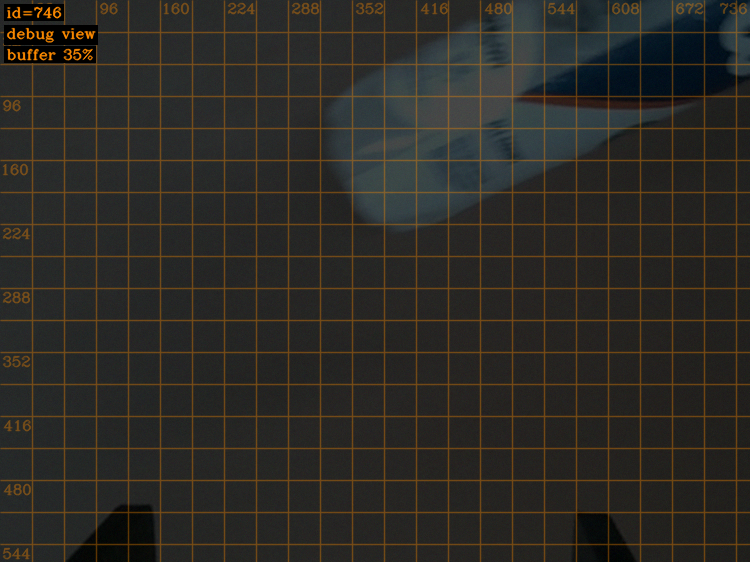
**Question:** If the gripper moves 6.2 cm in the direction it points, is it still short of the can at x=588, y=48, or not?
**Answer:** yes

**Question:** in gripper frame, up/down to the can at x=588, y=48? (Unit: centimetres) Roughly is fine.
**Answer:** up: 14 cm

